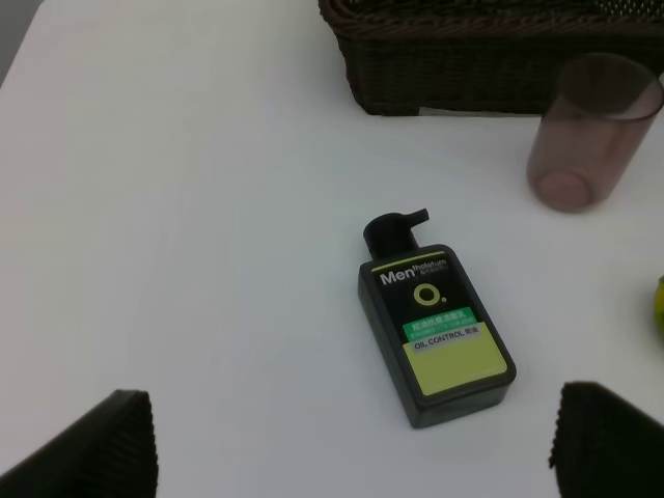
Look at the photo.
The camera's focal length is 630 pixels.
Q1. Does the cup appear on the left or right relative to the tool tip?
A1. Right.

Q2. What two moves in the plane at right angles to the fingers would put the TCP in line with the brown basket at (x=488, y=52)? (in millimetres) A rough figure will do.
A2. 112 millimeters right / 27 millimeters up.

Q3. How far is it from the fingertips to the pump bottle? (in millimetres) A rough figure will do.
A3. 258 millimeters.

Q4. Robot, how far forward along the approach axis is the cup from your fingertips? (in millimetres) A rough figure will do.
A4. 300 millimeters.

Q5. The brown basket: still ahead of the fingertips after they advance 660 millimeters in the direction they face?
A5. No.

